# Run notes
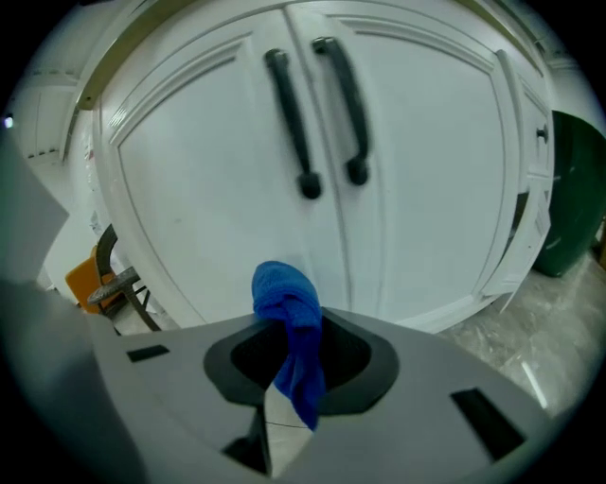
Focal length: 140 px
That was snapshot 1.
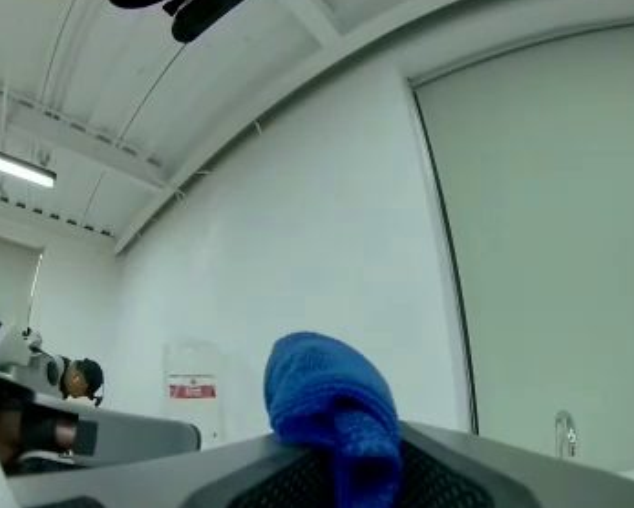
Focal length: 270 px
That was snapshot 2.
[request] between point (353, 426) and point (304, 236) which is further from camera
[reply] Point (304, 236).
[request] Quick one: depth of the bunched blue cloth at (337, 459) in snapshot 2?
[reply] 74 mm.
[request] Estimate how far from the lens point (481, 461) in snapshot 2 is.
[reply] 54 mm.
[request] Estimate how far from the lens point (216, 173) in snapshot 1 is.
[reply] 105 mm.
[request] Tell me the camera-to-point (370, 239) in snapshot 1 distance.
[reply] 127 mm.
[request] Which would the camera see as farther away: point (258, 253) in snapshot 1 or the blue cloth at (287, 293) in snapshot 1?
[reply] Point (258, 253) in snapshot 1.
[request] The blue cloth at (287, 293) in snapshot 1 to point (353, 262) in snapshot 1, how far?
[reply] 81 mm.
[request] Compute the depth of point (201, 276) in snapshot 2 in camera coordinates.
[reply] 1859 mm.
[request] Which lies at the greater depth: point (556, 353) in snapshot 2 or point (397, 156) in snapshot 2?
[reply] Point (397, 156) in snapshot 2.
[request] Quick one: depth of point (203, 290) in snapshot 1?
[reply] 173 mm.
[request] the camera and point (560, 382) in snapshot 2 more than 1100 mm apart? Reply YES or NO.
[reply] NO.
